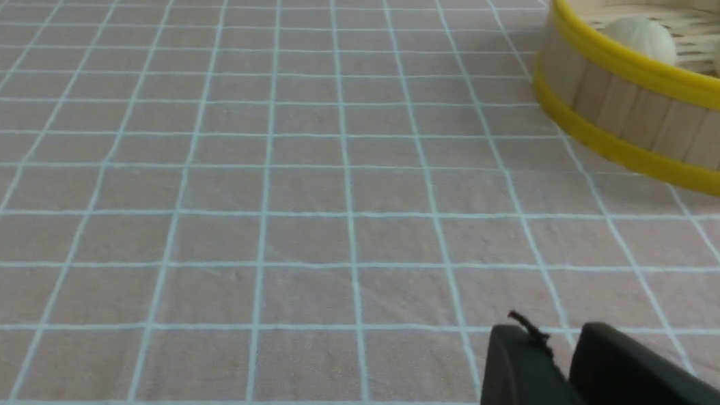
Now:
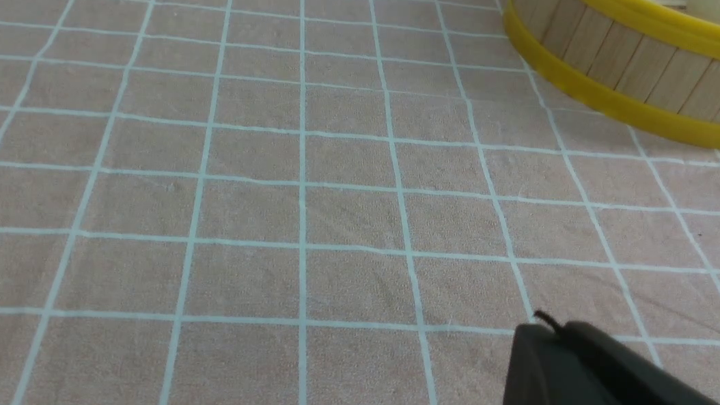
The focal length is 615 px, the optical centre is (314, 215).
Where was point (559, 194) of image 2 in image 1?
[605, 259]
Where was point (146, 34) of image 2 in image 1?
[200, 132]
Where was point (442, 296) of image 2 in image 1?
hidden
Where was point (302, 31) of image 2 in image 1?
[342, 116]
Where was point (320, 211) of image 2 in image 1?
[373, 291]
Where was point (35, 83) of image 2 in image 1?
[105, 187]
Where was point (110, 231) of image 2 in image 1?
[180, 323]
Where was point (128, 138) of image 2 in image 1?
[190, 232]
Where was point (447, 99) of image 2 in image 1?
[486, 171]
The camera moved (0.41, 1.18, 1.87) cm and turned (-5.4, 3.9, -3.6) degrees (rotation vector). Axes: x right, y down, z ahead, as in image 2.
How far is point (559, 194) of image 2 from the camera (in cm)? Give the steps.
Same point in image 1: (605, 259)
Lens distortion: small
With the camera's turn undone = (605, 259) rotated by (5.4, -3.9, 3.6) degrees = (553, 217)
Disparity in y = 217 - 194 = 23 px
Pixels from centre = 217 - 215 = 2 px
Depth = (focal length · move down - pixels from centre · move ahead) / disparity = (615 · 1.18 - 2 · 1.87) / 23 = (725.7 - 3.74) / 23 = 721.96 / 23 = 31.4 cm
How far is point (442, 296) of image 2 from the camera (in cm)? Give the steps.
Same point in image 1: hidden, so can't triangulate
Depth ≈ 26.2 cm
